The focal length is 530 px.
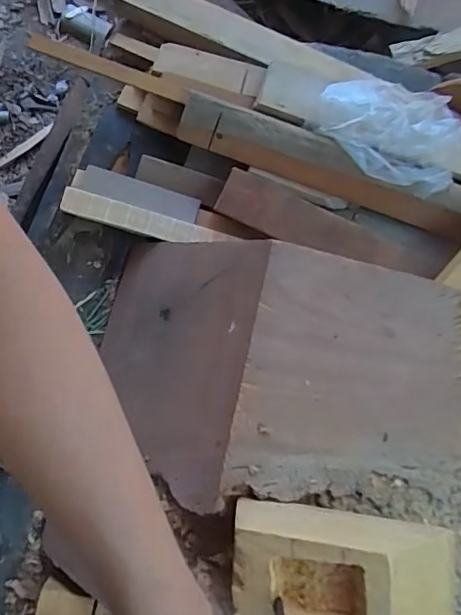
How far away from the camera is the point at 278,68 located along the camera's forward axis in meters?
0.565

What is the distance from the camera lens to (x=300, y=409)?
1.446 ft

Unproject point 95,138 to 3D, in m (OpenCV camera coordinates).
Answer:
(-0.167, -0.209, 0.612)

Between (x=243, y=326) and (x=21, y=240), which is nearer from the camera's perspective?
(x=21, y=240)

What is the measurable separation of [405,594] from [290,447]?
0.358 ft

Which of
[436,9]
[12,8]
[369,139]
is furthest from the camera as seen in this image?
[12,8]

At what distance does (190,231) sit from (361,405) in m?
0.246

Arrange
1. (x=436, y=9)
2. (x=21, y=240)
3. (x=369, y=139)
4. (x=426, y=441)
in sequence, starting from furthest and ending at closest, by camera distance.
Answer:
(x=436, y=9), (x=369, y=139), (x=426, y=441), (x=21, y=240)

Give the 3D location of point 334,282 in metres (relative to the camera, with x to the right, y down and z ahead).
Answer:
(0.086, -0.024, 0.462)

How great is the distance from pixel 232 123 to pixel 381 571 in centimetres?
40.9

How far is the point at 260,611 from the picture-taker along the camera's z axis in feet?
1.294

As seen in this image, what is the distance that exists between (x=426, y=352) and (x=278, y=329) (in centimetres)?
11.9

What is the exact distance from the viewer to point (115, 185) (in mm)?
583

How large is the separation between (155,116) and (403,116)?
272 millimetres

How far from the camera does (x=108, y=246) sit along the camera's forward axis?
0.603 meters

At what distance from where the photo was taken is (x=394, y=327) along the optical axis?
0.458 m

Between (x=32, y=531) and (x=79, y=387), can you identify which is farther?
(x=32, y=531)

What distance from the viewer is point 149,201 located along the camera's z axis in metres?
0.590

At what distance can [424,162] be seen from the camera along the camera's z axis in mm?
571

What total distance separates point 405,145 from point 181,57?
0.907ft

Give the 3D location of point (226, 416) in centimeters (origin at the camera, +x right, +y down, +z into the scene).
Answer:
(-0.6, 8.3, 44.8)

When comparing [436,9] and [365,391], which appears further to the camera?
[436,9]

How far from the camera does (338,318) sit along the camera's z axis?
1.501ft
